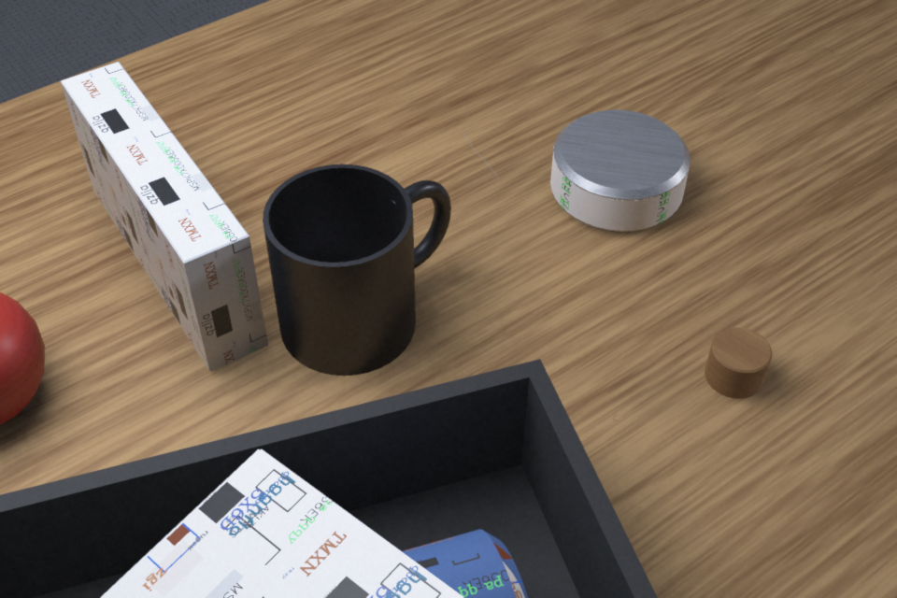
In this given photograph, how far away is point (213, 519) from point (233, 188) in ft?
1.064

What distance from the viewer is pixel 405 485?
0.563 metres

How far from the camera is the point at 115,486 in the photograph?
1.613ft

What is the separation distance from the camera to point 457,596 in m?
0.395

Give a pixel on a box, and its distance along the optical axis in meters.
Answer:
(168, 216), 0.585 meters

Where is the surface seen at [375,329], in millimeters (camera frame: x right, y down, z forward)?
(-39, 16, 605)

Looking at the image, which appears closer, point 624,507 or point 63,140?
point 624,507

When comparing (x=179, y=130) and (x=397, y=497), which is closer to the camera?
(x=397, y=497)

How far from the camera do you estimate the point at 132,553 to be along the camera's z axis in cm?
53.1

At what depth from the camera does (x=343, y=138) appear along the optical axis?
765mm

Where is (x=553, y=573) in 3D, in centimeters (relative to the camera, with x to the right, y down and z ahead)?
(5.0, 13.1, 54.2)

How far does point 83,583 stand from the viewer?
53.6 centimetres

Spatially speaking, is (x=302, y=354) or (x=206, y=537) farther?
(x=302, y=354)

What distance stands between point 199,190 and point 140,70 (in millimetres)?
258

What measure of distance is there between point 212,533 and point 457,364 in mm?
217

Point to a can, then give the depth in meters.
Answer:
(619, 170), 0.691 meters

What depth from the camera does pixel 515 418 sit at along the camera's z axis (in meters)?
0.551

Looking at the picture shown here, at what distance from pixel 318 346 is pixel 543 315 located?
0.135 m

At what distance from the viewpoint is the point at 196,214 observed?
1.924ft
